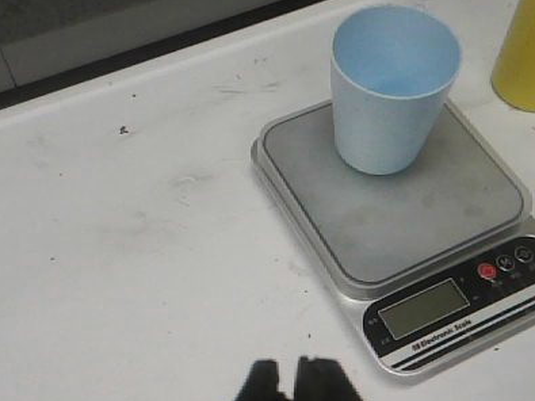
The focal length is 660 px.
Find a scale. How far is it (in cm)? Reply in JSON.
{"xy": [435, 256], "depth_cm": 40.8}
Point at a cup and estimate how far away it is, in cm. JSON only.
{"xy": [396, 56], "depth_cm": 41.7}
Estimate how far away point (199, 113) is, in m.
0.510
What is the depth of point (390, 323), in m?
0.398
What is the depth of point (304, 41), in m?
0.556
